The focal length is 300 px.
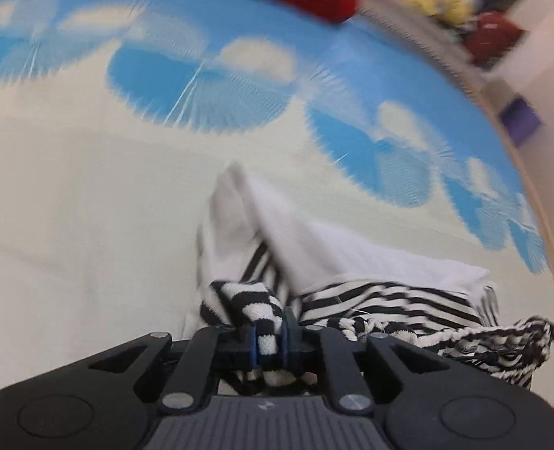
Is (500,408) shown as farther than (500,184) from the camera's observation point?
No

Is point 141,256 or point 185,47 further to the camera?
point 185,47

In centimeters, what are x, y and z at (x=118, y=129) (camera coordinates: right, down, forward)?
(-16.6, -10.3, 27.3)

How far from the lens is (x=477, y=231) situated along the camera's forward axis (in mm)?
474

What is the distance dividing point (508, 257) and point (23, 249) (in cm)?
78.0

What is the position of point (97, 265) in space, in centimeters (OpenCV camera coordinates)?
(-14.2, 3.0, 20.5)

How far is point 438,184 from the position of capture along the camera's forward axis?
1.582 feet

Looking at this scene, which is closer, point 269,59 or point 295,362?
point 295,362

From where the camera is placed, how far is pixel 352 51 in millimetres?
641

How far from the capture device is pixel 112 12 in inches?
15.14

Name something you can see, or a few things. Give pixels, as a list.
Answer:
- small black-and-white striped garment [316, 246]

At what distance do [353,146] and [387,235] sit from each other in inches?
5.92

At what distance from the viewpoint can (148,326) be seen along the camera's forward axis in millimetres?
199

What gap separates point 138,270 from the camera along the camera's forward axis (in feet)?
0.711

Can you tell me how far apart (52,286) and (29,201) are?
0.283 feet

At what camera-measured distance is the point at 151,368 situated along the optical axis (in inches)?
2.80

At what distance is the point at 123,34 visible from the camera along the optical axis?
36.0 centimetres

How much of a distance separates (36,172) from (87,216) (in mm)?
80
